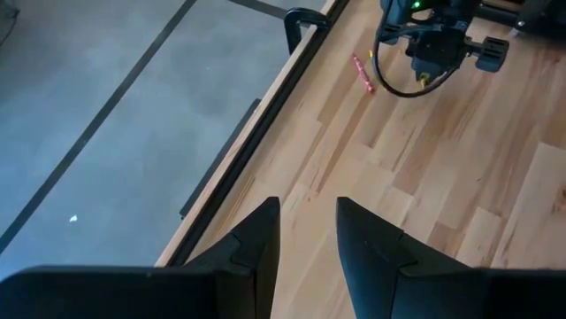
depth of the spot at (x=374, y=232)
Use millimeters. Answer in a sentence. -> The spot at (x=374, y=232) sits about 75 mm away.
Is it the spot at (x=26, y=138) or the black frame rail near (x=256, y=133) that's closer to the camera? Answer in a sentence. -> That's the black frame rail near (x=256, y=133).
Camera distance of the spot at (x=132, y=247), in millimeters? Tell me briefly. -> About 1402 mm from the camera.
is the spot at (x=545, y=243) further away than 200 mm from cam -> Yep.
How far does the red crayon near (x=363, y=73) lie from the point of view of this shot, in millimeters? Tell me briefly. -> 541 mm from the camera.
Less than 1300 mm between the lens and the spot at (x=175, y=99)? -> Nope.
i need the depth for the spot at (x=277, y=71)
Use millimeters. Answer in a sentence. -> The depth is 1601 mm.
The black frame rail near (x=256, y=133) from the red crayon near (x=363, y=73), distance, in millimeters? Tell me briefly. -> roughly 231 mm
